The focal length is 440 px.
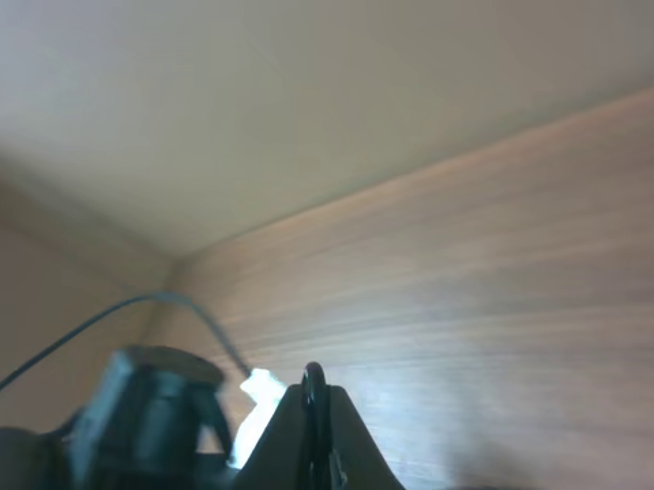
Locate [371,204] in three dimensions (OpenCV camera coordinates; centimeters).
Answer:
(6.5, -5.9, 65.2)

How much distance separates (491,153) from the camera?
0.541 meters

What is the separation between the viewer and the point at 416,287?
0.514 metres

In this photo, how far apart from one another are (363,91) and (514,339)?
333 millimetres

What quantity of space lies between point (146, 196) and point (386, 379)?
632 millimetres

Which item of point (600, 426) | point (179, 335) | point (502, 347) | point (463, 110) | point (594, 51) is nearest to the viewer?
point (600, 426)

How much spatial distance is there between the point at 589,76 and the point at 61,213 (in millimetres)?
973

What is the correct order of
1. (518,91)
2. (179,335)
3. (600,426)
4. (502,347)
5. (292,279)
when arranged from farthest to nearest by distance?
(179,335), (292,279), (518,91), (502,347), (600,426)

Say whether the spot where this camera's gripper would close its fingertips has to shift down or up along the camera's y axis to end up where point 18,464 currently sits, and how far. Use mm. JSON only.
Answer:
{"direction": "down", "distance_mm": 80}

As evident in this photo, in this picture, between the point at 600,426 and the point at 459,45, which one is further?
the point at 459,45

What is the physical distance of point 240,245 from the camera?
2.890 ft

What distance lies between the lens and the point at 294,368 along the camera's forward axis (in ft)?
1.915

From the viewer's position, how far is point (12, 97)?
69.6cm

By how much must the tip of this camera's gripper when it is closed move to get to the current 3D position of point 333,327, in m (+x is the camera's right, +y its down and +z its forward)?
(0.010, 0.072, 0.479)

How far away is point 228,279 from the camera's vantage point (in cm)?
84.2

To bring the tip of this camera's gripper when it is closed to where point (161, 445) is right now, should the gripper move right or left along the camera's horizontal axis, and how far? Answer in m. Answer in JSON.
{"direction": "left", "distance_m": 0.094}

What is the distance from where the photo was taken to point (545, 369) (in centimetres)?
37.2

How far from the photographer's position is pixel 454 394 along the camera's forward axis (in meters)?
0.415

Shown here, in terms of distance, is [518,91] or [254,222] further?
[254,222]

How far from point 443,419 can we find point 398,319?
0.418 feet

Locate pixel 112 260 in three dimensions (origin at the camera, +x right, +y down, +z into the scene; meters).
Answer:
(-0.486, 0.035, 0.988)

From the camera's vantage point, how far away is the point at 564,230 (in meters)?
0.424

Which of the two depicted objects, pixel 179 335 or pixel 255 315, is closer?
pixel 255 315

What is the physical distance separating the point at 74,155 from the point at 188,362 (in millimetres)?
688

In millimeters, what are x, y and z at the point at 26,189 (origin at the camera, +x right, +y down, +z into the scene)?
(-622, -114, 895)

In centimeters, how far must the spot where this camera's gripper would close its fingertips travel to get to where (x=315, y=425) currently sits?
1.4

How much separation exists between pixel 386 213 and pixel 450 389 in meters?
0.273
